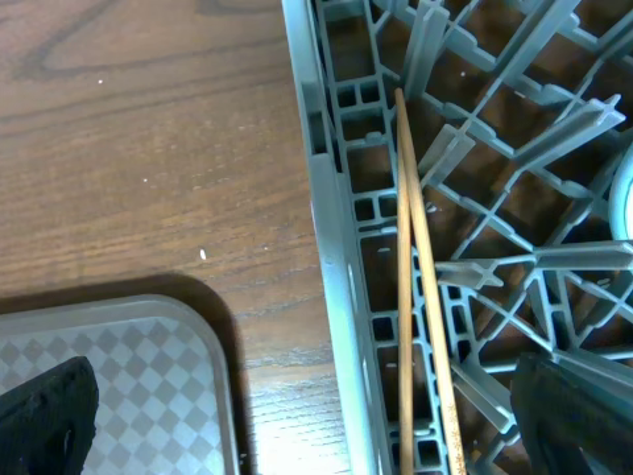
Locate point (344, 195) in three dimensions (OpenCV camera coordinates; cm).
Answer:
(1.3, -2.0, 20.2)

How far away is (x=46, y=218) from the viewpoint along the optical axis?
0.281 meters

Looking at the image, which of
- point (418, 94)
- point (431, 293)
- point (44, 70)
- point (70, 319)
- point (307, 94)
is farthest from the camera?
point (44, 70)

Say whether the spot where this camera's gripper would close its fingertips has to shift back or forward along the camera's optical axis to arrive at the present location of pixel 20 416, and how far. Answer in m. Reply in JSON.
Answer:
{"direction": "back", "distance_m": 0.027}

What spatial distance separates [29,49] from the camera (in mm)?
292

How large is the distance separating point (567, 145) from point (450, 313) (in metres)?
0.099

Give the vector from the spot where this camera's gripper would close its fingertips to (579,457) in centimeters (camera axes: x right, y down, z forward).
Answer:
(5.5, 0.7, -1.2)

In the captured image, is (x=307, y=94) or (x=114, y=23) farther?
(x=114, y=23)

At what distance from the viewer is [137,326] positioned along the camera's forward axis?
0.265 m

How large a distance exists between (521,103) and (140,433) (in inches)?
12.03

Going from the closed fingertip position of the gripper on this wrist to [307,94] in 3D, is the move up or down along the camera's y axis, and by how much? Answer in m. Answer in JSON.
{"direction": "up", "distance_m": 0.091}

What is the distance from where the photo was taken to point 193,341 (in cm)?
26.1

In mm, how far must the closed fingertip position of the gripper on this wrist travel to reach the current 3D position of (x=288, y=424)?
179

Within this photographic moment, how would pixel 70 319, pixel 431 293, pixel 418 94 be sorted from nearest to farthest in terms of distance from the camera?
pixel 431 293, pixel 418 94, pixel 70 319

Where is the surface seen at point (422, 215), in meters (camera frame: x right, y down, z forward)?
(0.056, -0.012, 0.230)

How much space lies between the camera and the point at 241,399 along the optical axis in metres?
0.259

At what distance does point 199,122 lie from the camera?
0.276 m

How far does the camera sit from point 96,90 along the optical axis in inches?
11.20

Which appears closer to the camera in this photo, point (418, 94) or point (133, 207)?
point (418, 94)

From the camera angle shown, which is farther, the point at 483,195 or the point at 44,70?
the point at 44,70

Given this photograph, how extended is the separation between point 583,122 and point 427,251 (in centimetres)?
9.0

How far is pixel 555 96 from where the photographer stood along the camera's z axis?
234 mm

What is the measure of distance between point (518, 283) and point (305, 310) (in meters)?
0.120

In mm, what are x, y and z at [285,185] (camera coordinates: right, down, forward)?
(-20, -33, 268)

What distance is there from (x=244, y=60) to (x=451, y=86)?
132 millimetres

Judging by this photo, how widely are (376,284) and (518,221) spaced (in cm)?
8.9

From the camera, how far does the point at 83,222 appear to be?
10.95 inches
